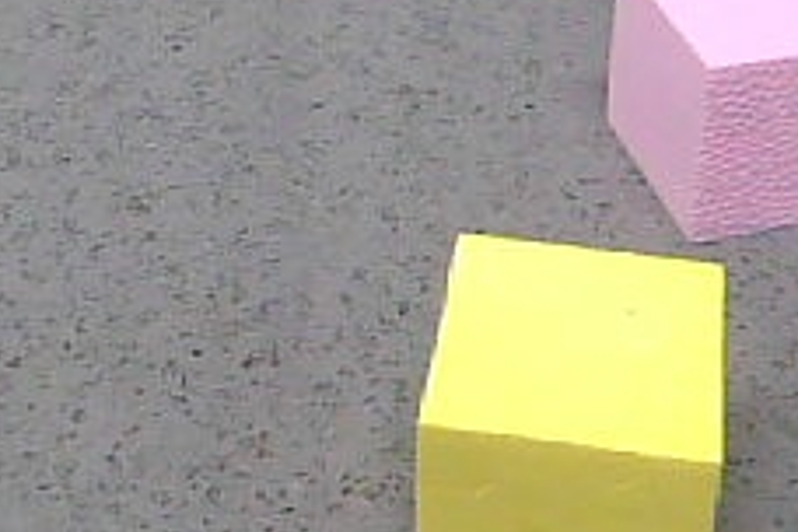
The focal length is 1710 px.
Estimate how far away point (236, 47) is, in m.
0.56
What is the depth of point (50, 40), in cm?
56.7
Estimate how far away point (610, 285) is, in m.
0.37
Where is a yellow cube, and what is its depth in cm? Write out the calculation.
Location: (575, 397)
Edges: (422, 425), (720, 468)
Size in the image = √((720 - 422)² + (468 - 425)²) = 301 px
Real size ≈ 5.8 cm
Depth = focal length · real size / size in the image = 1710 · 5.8 / 301 = 33.0 cm
